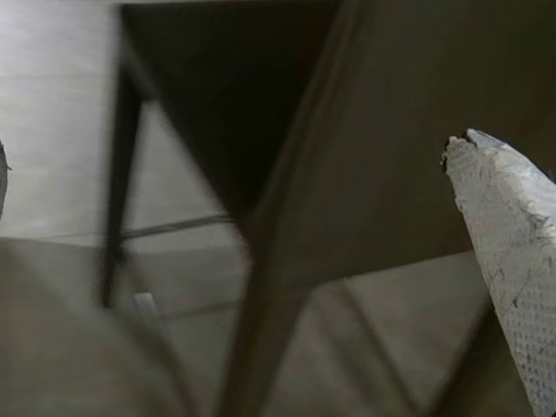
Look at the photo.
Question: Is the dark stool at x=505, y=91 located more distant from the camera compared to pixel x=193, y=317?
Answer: Nope

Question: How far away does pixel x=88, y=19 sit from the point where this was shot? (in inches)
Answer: Its depth is about 67.3 inches.

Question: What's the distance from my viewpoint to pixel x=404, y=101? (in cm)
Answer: Roughly 33.0 centimeters from the viewpoint.

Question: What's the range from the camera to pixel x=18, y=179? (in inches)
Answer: Close to 46.4 inches.

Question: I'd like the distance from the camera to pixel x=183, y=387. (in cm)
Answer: The camera is 92.6 centimeters from pixel x=183, y=387.

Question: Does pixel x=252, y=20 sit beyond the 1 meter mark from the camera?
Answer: Nope

